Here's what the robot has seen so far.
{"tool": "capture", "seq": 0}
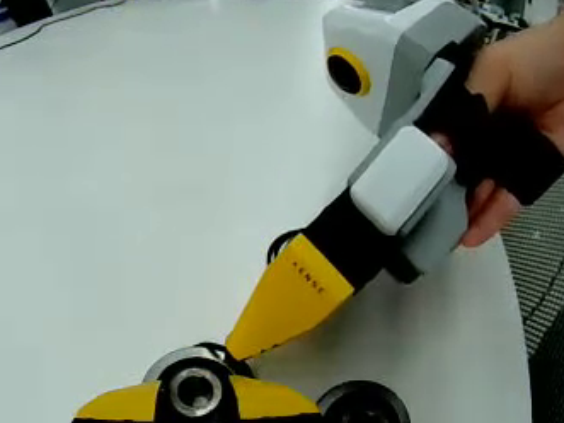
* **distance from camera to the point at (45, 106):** 34 centimeters
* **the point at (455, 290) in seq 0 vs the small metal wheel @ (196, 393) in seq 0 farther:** the point at (455, 290) in seq 0
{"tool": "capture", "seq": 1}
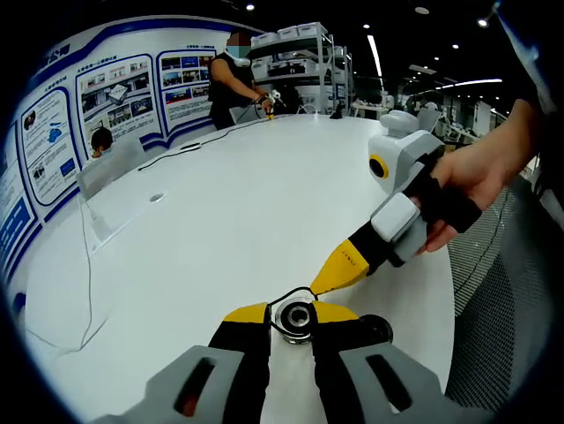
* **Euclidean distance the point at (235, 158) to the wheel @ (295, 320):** 52 centimeters
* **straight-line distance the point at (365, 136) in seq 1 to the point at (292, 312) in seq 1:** 81 centimeters
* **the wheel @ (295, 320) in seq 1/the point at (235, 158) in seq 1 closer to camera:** the wheel @ (295, 320) in seq 1
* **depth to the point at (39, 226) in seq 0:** 20 centimeters
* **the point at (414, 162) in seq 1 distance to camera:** 13 centimeters
